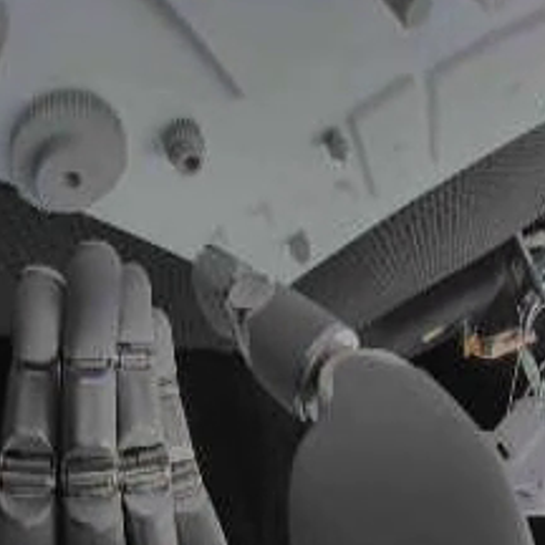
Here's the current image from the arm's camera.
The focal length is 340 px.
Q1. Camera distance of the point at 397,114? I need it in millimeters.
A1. 242 mm

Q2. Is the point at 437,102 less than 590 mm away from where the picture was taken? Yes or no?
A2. yes

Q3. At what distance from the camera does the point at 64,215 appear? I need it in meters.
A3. 0.197 m

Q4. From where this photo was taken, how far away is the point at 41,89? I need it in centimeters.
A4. 13.2 cm

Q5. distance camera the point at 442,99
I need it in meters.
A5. 0.246 m

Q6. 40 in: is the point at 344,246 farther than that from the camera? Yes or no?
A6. no

